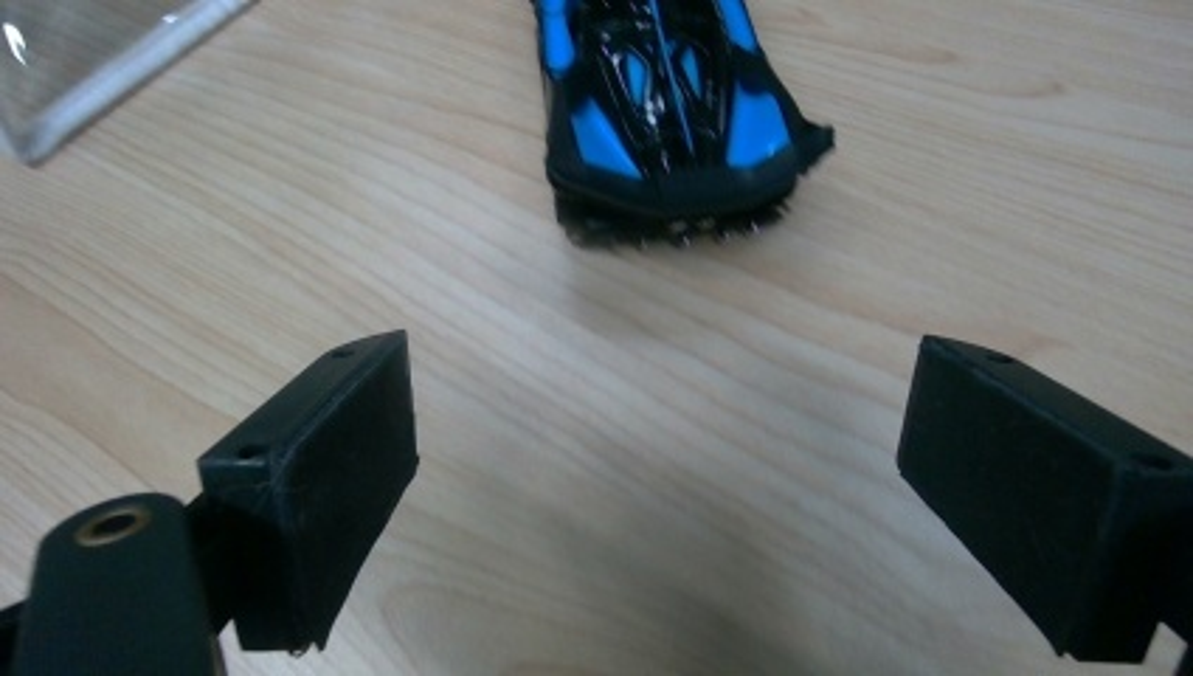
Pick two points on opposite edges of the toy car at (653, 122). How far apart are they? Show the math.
Actual size ≈ 6.3 cm
Edges: (550, 122), (808, 122)
Apparent size = 808 - 550 = 258 px
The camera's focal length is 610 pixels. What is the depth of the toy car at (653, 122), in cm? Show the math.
Distance = focal length * actual size / apparent size = 610 * 6.3 / 258 = 14.9 cm
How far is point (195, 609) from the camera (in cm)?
4.8
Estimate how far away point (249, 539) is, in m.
0.063
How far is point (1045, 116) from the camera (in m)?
0.189
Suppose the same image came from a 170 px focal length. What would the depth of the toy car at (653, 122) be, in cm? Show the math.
Distance = focal length * actual size / apparent size = 170 * 6.3 / 258 = 4.2 cm
